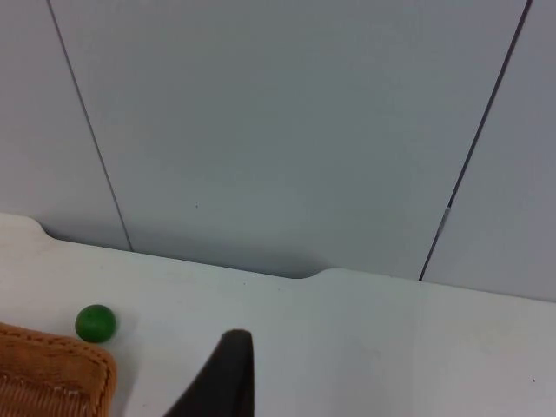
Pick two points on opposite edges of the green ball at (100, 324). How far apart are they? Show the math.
True size ≈ 4.6 cm
Opposite edges: (75, 324), (117, 324)
Size in the image = 117 - 75 = 42 px
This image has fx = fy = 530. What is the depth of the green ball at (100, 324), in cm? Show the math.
Depth = focal length × true size / size in the image = 530 × 4.6 / 42 = 58.0 cm
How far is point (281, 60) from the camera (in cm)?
48.0
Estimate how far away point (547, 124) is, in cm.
47.7
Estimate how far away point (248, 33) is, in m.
0.47
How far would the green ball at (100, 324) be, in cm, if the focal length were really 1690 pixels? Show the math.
Depth = focal length × true size / size in the image = 1690 × 4.6 / 42 = 185.1 cm
